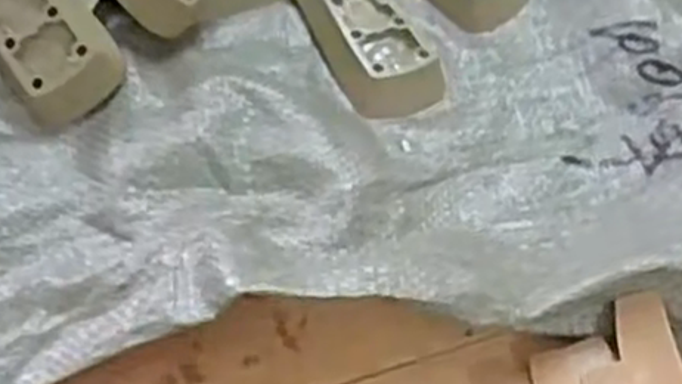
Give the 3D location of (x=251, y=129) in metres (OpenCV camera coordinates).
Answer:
(-0.036, -0.025, 0.408)

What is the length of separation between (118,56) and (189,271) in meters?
0.110

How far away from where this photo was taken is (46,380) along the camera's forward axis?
0.352m

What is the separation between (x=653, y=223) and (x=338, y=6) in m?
0.159

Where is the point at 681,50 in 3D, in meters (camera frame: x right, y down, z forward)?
(0.142, -0.059, 0.447)

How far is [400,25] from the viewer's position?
451 mm

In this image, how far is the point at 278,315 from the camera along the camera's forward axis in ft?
1.262

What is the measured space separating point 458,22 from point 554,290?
0.498 ft

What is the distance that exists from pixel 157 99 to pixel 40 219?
0.068 m

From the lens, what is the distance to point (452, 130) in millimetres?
438

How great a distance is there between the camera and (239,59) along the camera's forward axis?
440 mm

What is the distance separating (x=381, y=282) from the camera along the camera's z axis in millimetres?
352

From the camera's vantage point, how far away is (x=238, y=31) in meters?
0.453

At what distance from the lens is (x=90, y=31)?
1.356ft

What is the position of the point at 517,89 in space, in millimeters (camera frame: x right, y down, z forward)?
(76, -44, 454)

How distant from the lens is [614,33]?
0.462 metres
